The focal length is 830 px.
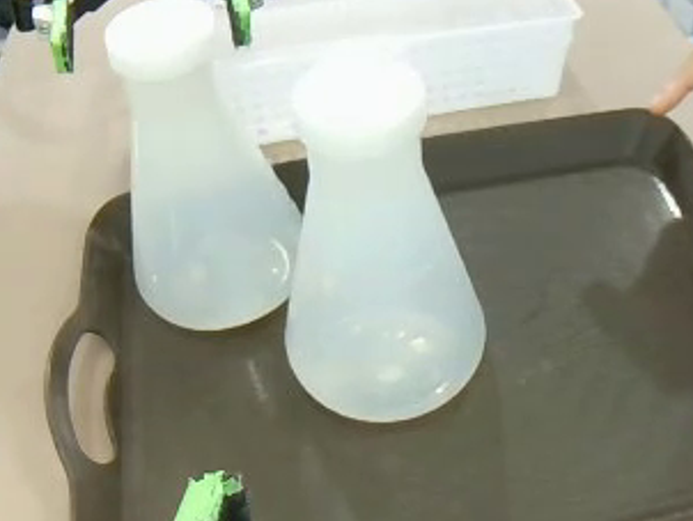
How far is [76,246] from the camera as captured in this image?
1.761 ft

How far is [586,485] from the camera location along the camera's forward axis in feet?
1.237

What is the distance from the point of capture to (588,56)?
2.032 feet

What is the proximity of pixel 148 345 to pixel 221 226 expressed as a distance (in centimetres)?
9.4

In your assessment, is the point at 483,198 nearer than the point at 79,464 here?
No

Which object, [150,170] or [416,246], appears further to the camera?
[150,170]

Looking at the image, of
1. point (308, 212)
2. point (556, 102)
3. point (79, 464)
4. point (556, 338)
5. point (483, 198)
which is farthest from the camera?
point (556, 102)

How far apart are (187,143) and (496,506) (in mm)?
227

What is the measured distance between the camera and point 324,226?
0.351 meters

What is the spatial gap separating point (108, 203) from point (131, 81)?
158 millimetres

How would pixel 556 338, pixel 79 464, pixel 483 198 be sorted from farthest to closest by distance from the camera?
pixel 483 198, pixel 556 338, pixel 79 464

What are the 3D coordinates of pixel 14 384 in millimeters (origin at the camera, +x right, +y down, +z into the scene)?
(-199, 71, 465)

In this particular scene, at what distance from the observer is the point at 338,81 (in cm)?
31.8

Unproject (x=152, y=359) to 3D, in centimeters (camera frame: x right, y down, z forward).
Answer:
(-11.0, 5.5, 46.0)

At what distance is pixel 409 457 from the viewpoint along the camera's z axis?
0.401 m

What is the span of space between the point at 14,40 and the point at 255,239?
460mm

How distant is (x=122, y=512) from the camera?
39.6 centimetres

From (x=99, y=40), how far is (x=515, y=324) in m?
0.481

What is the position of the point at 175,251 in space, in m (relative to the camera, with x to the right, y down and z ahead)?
(-0.090, -0.005, 0.431)

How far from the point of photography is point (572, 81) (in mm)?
597

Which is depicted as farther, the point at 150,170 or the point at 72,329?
the point at 72,329

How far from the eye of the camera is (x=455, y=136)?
517 mm

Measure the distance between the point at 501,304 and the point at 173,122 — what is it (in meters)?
0.205
